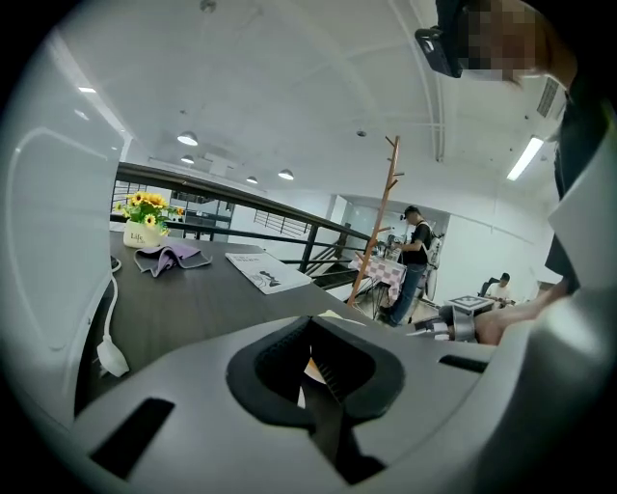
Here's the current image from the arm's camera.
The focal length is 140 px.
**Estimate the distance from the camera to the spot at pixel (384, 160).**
Close to 3.32 metres.

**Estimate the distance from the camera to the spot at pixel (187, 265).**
Close to 0.31 metres.

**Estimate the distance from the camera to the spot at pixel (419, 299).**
Close to 2.81 metres.

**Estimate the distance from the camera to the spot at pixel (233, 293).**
Close to 0.29 metres.

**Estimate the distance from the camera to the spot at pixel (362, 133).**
Close to 2.22 metres.

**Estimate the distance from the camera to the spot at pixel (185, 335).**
Close to 0.15 metres.

